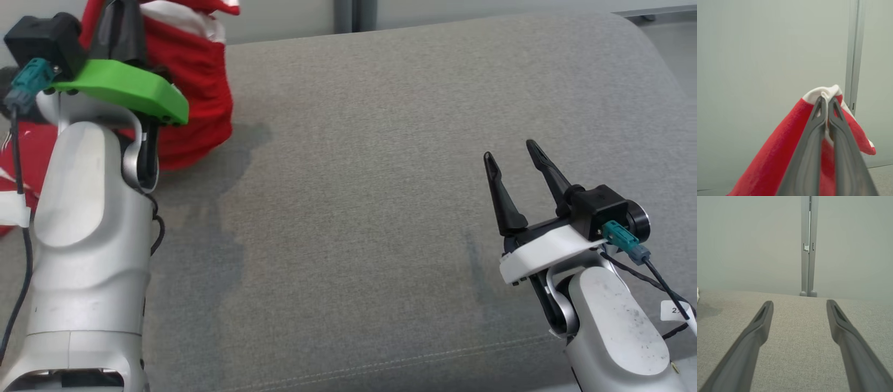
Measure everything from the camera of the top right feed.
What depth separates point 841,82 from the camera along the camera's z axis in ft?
1.86

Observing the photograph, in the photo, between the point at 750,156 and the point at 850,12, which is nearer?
the point at 850,12

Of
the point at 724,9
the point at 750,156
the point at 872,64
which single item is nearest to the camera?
the point at 724,9

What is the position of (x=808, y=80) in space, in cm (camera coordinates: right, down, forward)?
(5.7, -7.3, 56.1)

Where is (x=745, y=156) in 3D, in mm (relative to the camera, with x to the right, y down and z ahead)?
(-217, 262, 646)

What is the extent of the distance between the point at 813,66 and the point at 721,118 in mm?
429

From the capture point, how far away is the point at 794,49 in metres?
0.53

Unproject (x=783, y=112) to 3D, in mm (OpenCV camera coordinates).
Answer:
(-47, 64, 596)

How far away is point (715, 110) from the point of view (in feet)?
1.92

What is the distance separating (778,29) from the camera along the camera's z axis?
1.661ft

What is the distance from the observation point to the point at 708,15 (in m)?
0.49

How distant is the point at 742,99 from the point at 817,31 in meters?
0.40

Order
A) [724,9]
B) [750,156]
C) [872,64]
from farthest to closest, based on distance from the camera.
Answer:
[750,156]
[872,64]
[724,9]

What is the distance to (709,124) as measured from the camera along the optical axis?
60.1 cm

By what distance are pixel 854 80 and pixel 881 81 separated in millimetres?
149

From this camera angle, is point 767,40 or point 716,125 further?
point 716,125

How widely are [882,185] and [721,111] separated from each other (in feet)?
2.02

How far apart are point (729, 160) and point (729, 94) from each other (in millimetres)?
301

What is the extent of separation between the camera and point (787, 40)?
20.40 inches

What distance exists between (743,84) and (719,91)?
9.4 centimetres

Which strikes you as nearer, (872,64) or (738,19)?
(738,19)

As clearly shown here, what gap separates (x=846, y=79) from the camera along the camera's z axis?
57.1 centimetres

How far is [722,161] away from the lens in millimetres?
647
